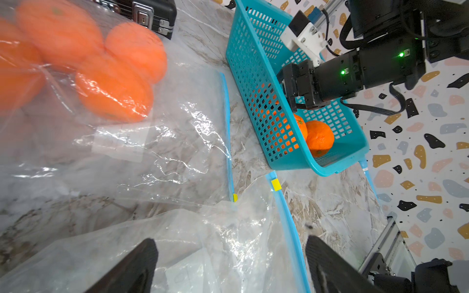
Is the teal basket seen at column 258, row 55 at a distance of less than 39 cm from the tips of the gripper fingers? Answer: Yes.
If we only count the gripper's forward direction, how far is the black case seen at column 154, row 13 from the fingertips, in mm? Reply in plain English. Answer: Counting only the direction the gripper points, the black case seen at column 154, row 13 is ahead of the jaw tips by 243 mm.
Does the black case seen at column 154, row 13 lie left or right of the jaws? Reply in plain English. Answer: With the gripper as reference, the black case seen at column 154, row 13 sits to the left.
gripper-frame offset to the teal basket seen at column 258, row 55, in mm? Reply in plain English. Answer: The fingertips will meet the teal basket seen at column 258, row 55 after a gripper-frame move of 45 mm to the right, 100 mm up and 256 mm forward.
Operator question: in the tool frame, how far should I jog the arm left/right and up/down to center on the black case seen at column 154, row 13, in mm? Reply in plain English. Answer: The in-plane displacement from the gripper axis to the black case seen at column 154, row 13 amounts to 115 mm to the left and 150 mm up.
